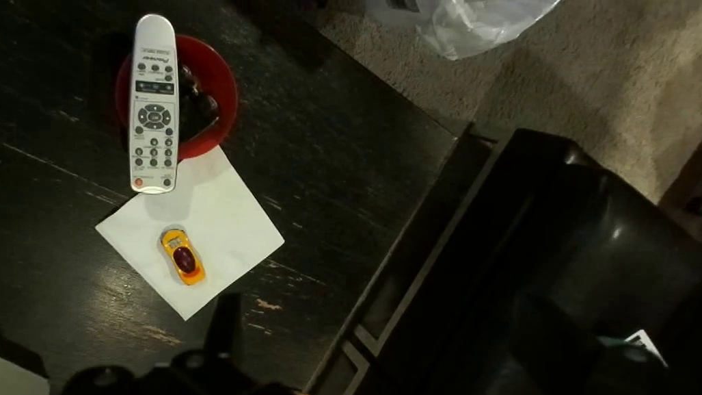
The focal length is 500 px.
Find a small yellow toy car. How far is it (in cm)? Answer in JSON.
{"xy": [175, 240], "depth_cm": 59.3}
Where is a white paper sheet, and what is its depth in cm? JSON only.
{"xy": [212, 207], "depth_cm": 60.4}
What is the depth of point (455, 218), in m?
1.119
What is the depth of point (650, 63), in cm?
132.5
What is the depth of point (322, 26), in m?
1.008
